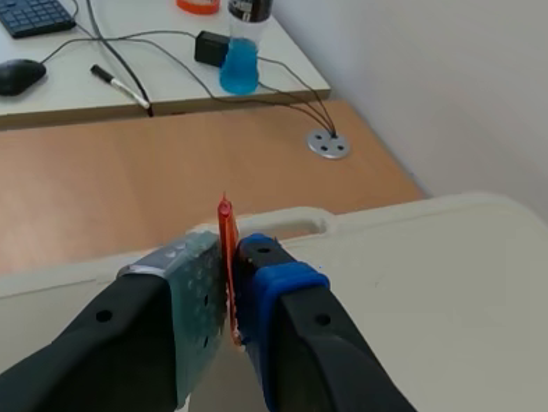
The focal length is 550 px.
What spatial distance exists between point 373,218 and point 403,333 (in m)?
0.12

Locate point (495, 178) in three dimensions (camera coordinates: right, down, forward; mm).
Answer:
(300, -37, 735)

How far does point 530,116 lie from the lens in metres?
0.67

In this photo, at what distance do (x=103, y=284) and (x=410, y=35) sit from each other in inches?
25.44

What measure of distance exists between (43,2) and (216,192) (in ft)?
1.81

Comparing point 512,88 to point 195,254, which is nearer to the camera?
point 195,254

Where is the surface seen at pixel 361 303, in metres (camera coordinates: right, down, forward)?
(0.067, 0.075, 0.413)

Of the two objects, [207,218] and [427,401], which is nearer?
[427,401]

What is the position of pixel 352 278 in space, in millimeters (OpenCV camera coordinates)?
(62, 58, 429)

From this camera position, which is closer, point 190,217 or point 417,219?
point 417,219

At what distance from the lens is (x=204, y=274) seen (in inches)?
4.64

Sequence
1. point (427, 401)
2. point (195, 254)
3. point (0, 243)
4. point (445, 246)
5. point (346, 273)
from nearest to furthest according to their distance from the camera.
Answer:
1. point (195, 254)
2. point (427, 401)
3. point (346, 273)
4. point (445, 246)
5. point (0, 243)

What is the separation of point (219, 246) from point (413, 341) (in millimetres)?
308

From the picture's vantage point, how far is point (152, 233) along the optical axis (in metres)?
0.71

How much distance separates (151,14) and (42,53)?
24.8cm

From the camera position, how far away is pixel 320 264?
1.422 feet

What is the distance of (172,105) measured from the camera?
0.91 metres

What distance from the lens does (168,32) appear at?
41.67 inches

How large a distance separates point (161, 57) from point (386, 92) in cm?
40.1

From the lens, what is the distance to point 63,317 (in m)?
0.36

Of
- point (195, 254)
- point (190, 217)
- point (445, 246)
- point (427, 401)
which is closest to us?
point (195, 254)

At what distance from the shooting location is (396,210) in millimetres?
495

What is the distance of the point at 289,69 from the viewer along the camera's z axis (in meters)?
1.04
